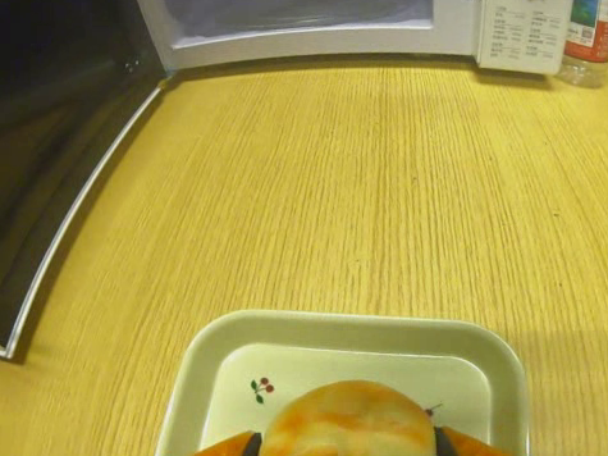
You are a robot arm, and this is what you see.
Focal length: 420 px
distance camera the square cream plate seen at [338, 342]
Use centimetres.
17.7 centimetres
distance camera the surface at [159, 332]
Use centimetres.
20.3 centimetres
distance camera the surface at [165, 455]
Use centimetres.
14.0 centimetres
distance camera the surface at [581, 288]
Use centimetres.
17.7 centimetres
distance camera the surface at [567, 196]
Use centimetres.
22.3 centimetres
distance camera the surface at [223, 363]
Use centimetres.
18.1 centimetres
